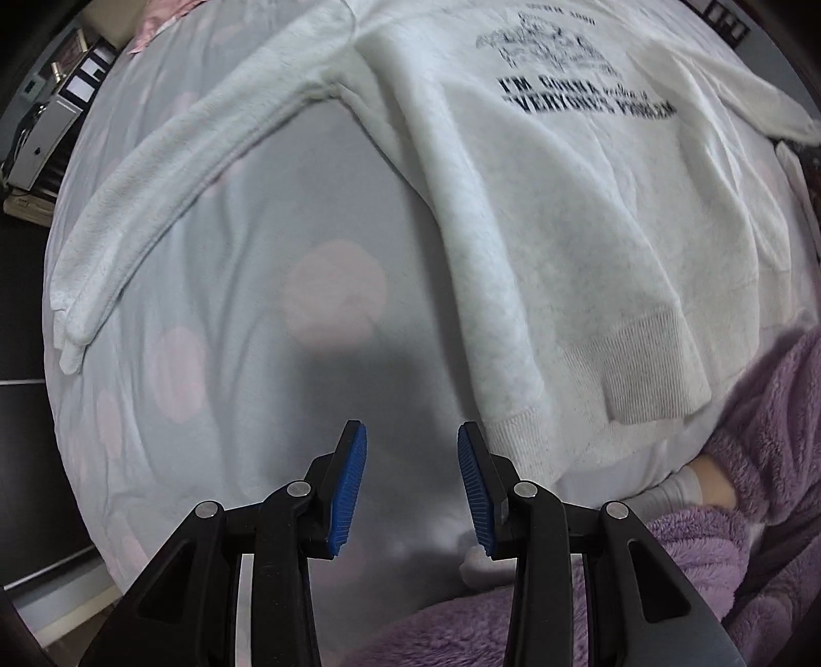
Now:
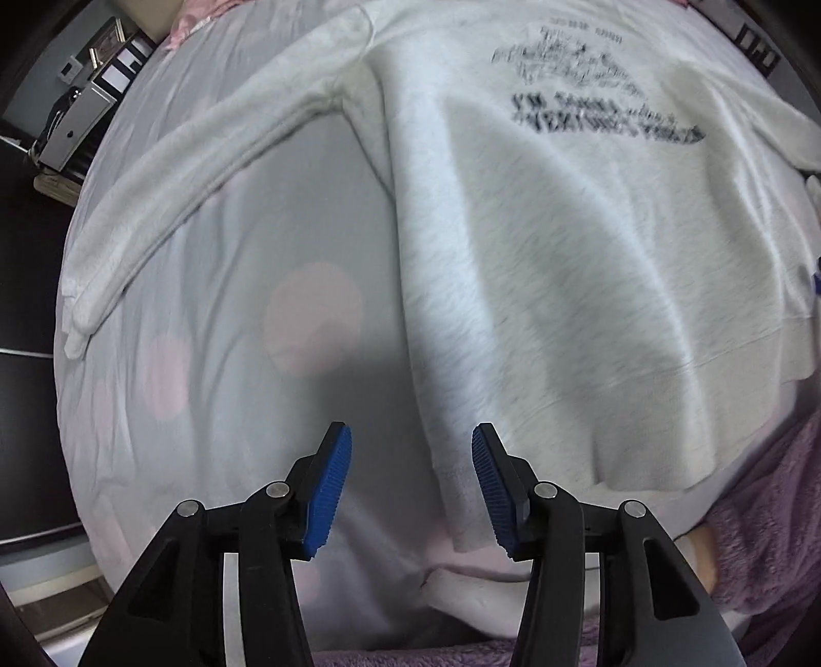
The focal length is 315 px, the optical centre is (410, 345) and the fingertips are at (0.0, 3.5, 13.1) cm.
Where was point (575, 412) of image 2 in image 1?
[585, 359]
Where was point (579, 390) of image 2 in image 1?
[588, 338]
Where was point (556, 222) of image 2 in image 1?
[559, 194]
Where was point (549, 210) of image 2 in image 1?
[551, 183]
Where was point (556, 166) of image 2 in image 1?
[554, 144]
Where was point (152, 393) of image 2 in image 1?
[164, 393]
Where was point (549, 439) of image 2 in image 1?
[566, 386]
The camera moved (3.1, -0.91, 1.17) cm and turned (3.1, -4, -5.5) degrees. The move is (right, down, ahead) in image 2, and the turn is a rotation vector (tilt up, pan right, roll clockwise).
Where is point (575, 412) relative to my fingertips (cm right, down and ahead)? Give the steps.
Same point in image 1: (585, 359)
Lens distortion: too large to triangulate
Depth by eye ≈ 15.1 cm
Right of the camera ≈ 9.0 cm
Down from the camera ≈ 3.7 cm
Offset = (right, down, depth) - fingertips = (9.0, 3.7, 15.1) - (0.0, 3.5, 13.1) = (9.0, 0.2, 2.0) cm
Between the fingers? no
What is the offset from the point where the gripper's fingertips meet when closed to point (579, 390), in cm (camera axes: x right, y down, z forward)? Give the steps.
Same point in image 1: (588, 338)
Lens distortion: too large to triangulate
Depth by eye ≈ 15.1 cm
Right of the camera ≈ 9.2 cm
Down from the camera ≈ 2.5 cm
Offset = (right, down, depth) - fingertips = (9.2, 2.5, 15.1) - (0.0, 3.5, 13.1) = (9.2, -1.0, 2.0) cm
Between the fingers? no
